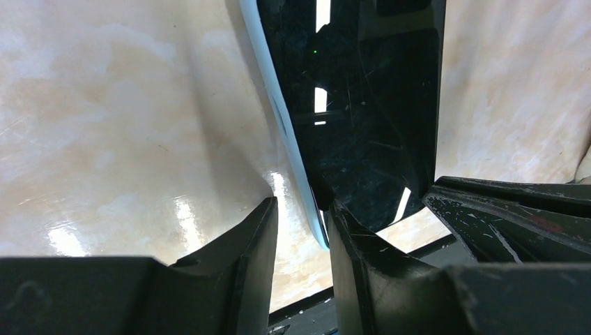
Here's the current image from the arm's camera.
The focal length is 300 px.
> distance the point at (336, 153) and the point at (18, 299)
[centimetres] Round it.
about 11 centimeters
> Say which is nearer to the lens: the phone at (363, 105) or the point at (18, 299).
the point at (18, 299)
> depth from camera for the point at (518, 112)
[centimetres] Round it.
about 21 centimeters
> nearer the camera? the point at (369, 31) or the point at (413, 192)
the point at (369, 31)
